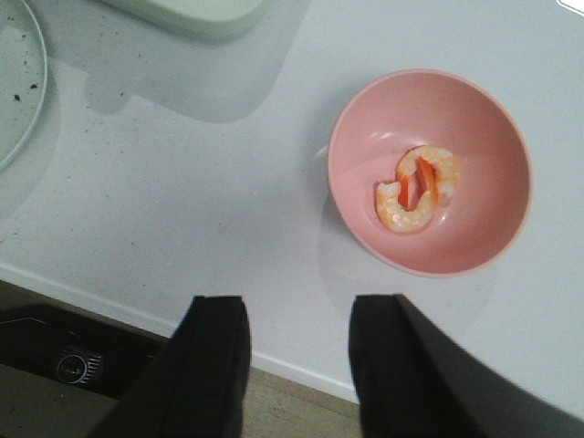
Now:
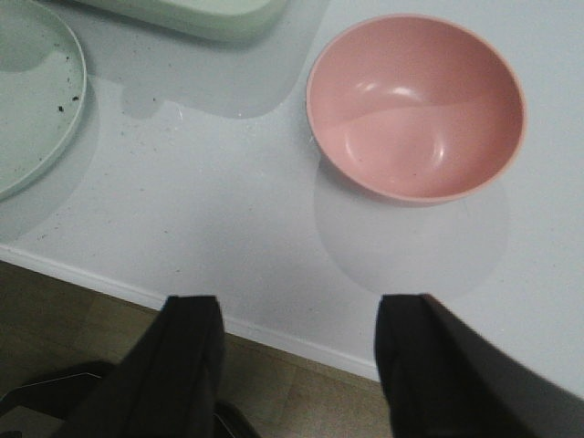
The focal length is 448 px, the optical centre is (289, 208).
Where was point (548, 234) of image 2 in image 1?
[497, 264]
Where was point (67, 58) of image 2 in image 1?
[24, 37]
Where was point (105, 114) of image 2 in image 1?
[66, 107]
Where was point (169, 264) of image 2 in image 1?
[136, 277]
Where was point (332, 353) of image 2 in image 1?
[293, 369]
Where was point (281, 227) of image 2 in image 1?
[251, 244]
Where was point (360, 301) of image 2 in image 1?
[323, 321]
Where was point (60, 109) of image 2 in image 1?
[16, 97]
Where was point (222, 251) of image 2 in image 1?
[191, 266]
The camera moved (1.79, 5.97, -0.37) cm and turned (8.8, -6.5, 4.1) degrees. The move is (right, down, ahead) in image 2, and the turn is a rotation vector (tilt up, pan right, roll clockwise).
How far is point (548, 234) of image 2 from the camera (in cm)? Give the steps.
In image 1: (497, 264)
Lens distortion: small
Corrected for the turn = (497, 264) rotated by (-8.8, 6.5, -4.1) degrees = (577, 323)
Disparity in y = 323 - 234 = 89 px
Pixels from centre = 323 - 208 = 115 px
Depth = (focal length · move down - pixels from centre · move ahead) / disparity = (448 · 5.97 - 115 · (-0.37)) / 89 = (2674.56 - (-42.55)) / 89 = 2717.11 / 89 = 30.5 cm
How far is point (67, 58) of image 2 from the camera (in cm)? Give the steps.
In image 1: (24, 37)
Lens distortion: small
Corrected for the turn = (24, 37) rotated by (-8.8, 6.5, -4.1) degrees = (90, 135)
Disparity in y = 135 - 58 = 77 px
Pixels from centre = 135 - 208 = -73 px
Depth = (focal length · move down - pixels from centre · move ahead) / disparity = (448 · 5.97 - (-73) · (-0.37)) / 77 = (2674.56 - 27.01) / 77 = 2647.55 / 77 = 34.4 cm
